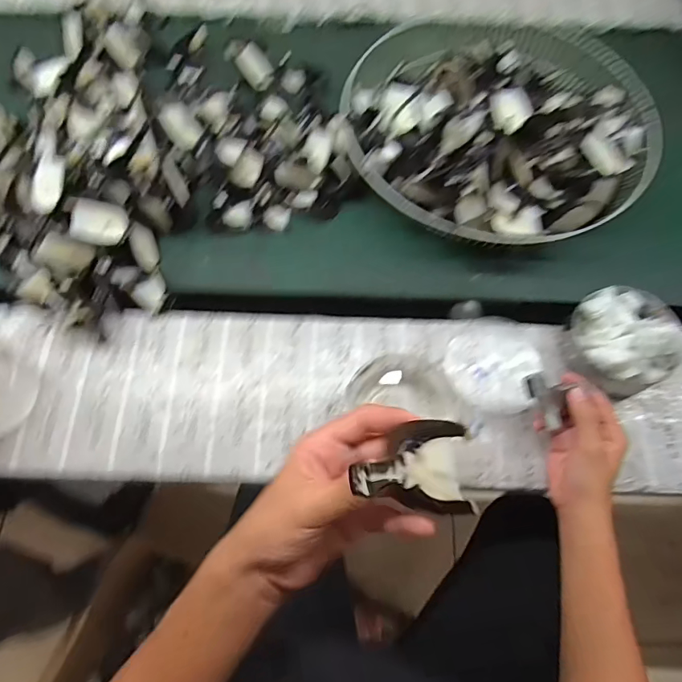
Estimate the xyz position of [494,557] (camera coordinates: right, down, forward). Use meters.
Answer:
(0.222, 0.312, 0.691)

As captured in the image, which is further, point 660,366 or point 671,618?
point 671,618

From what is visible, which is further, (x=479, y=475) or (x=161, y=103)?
(x=161, y=103)

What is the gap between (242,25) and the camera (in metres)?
0.863

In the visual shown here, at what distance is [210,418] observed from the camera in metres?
0.559

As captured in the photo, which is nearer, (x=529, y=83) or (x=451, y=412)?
(x=451, y=412)

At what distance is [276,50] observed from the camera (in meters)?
0.882

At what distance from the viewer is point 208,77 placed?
78.6cm

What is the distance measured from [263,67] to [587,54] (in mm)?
526

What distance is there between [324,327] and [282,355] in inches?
2.53

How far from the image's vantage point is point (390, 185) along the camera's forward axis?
2.055ft

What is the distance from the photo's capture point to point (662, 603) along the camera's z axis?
1.548m

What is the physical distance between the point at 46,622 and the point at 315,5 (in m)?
1.155

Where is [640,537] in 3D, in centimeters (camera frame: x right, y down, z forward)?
(100.3, 65.7, 159.2)

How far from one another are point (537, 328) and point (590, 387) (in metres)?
0.116

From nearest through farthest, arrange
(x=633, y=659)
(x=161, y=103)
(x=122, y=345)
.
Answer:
1. (x=633, y=659)
2. (x=122, y=345)
3. (x=161, y=103)

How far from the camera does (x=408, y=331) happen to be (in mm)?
600

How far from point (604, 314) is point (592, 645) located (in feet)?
1.102

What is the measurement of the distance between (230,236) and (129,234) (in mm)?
132

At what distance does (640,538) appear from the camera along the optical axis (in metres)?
1.594

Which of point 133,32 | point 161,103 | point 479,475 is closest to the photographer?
point 479,475

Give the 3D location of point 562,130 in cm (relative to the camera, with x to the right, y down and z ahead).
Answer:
(29.6, -28.1, 62.4)

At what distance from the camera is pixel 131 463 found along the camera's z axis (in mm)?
543
